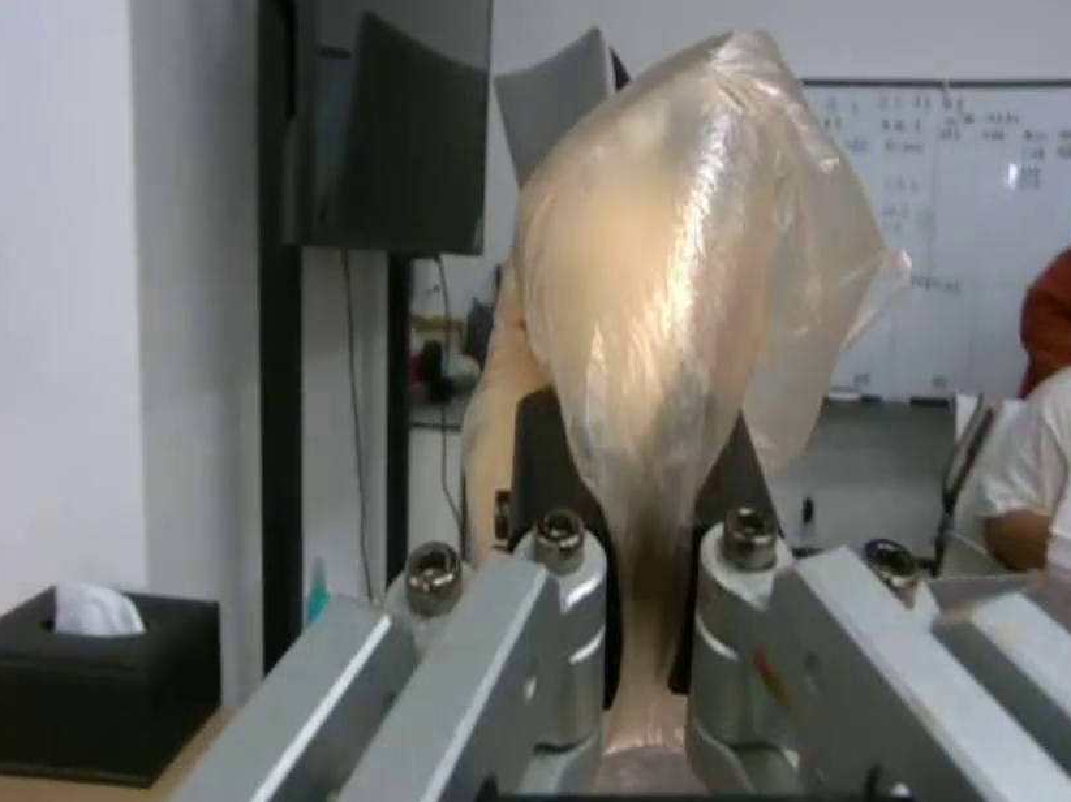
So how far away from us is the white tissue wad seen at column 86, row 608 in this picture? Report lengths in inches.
25.9 in.
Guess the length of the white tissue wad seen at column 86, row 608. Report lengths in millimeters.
Best guess, 87 mm.
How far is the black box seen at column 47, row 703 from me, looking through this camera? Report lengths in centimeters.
About 60.0 cm.
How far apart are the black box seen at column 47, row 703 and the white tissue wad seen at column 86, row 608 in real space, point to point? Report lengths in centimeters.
Around 7.8 cm, point to point.
